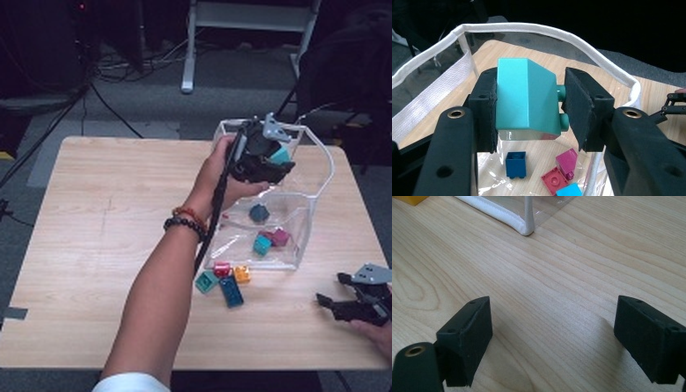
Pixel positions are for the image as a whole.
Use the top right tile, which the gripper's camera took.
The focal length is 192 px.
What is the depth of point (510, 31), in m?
0.229
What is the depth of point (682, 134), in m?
0.322
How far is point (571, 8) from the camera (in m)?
0.967
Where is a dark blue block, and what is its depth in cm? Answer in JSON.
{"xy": [516, 164], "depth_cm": 30.3}
